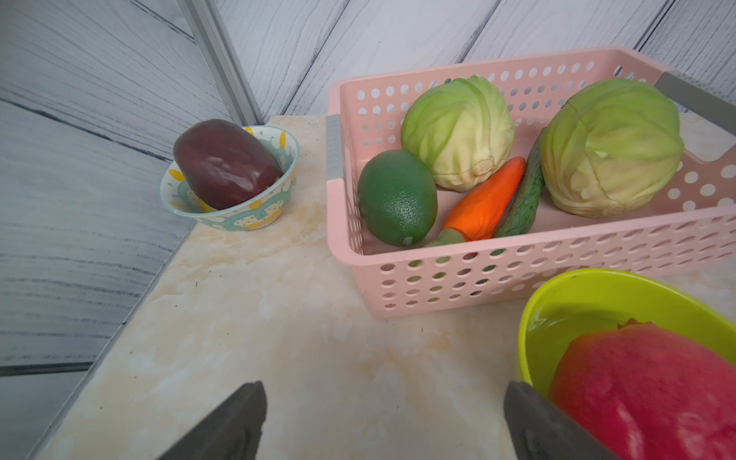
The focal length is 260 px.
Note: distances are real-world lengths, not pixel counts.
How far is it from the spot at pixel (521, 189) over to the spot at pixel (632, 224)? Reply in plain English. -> The spot at pixel (632, 224) lies at a distance from the spot at pixel (521, 189) of about 11.1 cm.
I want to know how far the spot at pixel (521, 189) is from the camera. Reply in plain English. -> The depth of the spot at pixel (521, 189) is 23.0 cm.
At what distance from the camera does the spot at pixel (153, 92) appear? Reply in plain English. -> The z-distance from the camera to the spot at pixel (153, 92) is 27.2 cm.
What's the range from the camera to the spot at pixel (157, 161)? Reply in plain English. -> The camera is separated from the spot at pixel (157, 161) by 28.3 cm.
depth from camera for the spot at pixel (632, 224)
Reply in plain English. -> The distance between the camera and the spot at pixel (632, 224) comes out to 12.5 cm.
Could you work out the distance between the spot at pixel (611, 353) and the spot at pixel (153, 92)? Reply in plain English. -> Measured point to point, the spot at pixel (611, 353) and the spot at pixel (153, 92) are 42.2 cm apart.
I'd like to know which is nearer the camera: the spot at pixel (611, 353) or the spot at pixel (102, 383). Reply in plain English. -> Of the spot at pixel (611, 353) and the spot at pixel (102, 383), the lower depth value goes to the spot at pixel (611, 353).
